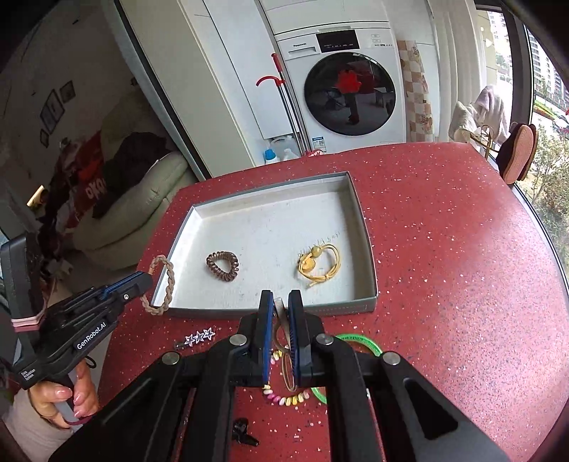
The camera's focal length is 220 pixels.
Prompt: Does point (x=198, y=371) fall at a range of less than 10 cm from the camera?
Response: Yes

Prompt: Is point (x=279, y=218) nearer the camera than point (x=420, y=245), or is it the reverse?
Response: point (x=420, y=245)

Prompt: How far back from the lens is point (x=435, y=364), in centimetres? No need to be exact. Digits only.
Response: 15

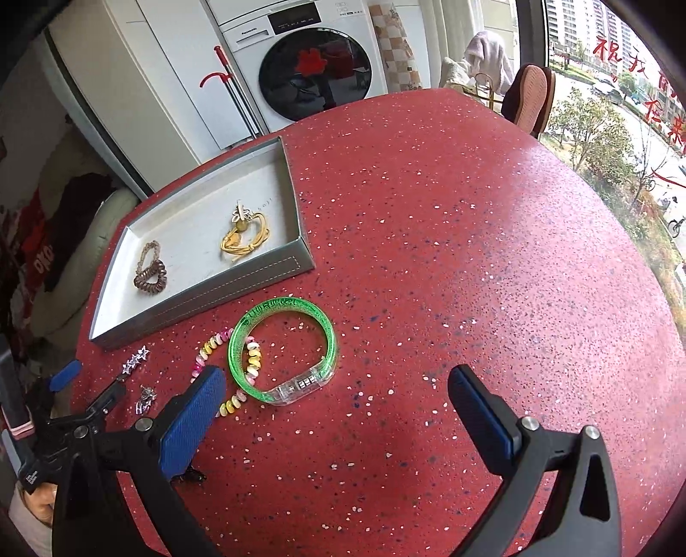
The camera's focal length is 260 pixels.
Prompt: Does point (x=316, y=315) fall at a range of less than 10 cm from the camera?
Response: No

Prompt: Is point (x=512, y=377) nearer the camera than point (x=283, y=83), or is it the reverse?
Response: point (x=512, y=377)

Prompt: How far back from the lens is point (x=428, y=270), in centimetres? No need to be exact. Digits only.
Response: 19

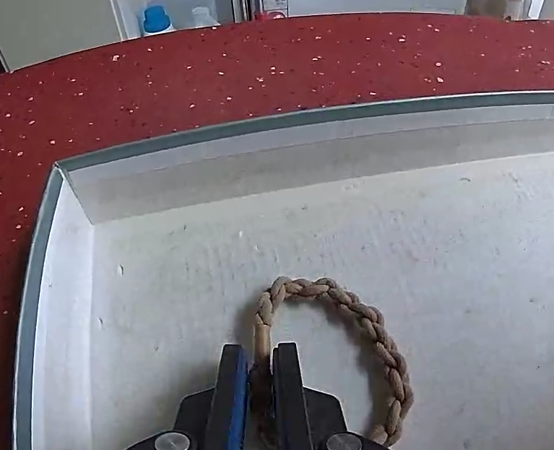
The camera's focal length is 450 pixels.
Prompt: Does point (x=464, y=219) fall at a range of less than 10 cm from the camera?
Response: No

Prompt: Is point (x=372, y=365) nearer the camera than point (x=361, y=200), or is it the reverse?
Response: point (x=372, y=365)

Prompt: How far back from the lens is point (x=430, y=379), in centimetres? No need to be exact. Digits only.
Response: 12

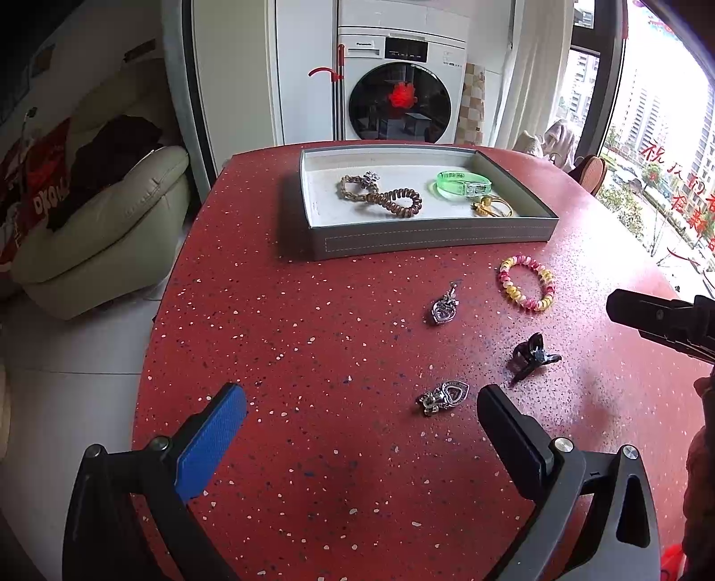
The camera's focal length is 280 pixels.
Prompt: Does point (x=396, y=255) fall at a range of less than 20 cm from the camera?
Response: No

Prompt: Is point (x=291, y=431) nearer the camera than point (x=435, y=136), or is it the reverse?
Response: point (x=291, y=431)

Prompt: How far back from the lens is point (x=258, y=274), in centimetres? No need to be exact. Digits only.
Response: 24

